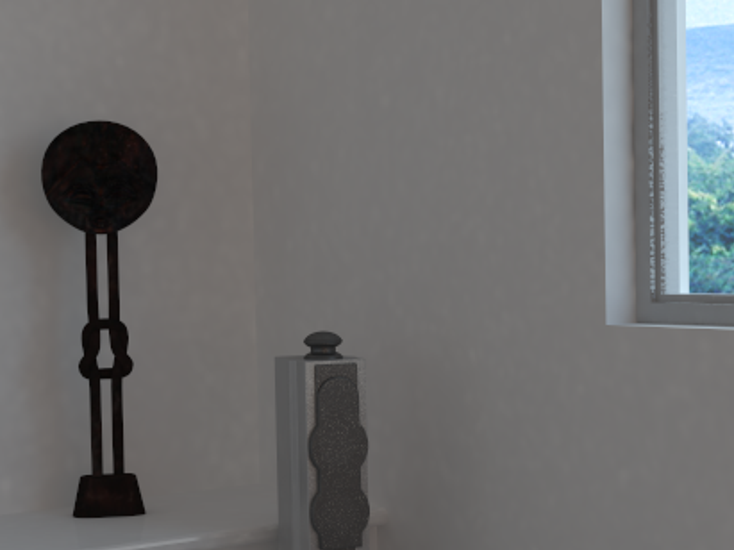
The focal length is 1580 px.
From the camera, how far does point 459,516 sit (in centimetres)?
432

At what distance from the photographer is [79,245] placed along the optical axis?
4671 mm

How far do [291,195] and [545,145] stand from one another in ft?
3.58

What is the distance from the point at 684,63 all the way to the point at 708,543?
1.12 metres

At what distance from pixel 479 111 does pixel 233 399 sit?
1.35m

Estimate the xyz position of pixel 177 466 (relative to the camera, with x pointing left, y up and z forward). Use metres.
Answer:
(0.59, -0.60, 4.88)

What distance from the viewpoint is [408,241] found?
14.6ft

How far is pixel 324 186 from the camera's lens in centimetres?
476

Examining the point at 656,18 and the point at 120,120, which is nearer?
the point at 656,18

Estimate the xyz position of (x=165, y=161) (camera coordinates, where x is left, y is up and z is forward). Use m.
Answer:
(0.62, 0.35, 4.85)

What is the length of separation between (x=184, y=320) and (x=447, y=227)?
3.30 feet

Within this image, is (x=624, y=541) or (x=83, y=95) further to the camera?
(x=83, y=95)

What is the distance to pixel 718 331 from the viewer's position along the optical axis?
11.9 feet

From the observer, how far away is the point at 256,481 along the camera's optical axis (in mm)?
5065

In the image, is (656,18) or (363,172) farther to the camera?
(363,172)

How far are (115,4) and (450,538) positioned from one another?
6.12 feet

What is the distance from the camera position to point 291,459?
163 inches

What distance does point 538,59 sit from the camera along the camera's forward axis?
13.3ft

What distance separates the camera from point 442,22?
14.2ft

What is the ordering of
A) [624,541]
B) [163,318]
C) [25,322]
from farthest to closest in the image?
[163,318] > [25,322] > [624,541]

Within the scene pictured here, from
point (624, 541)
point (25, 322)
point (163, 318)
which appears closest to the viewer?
point (624, 541)

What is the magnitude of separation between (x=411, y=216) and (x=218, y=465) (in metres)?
1.10

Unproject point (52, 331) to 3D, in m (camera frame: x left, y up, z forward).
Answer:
(0.93, -0.17, 4.62)
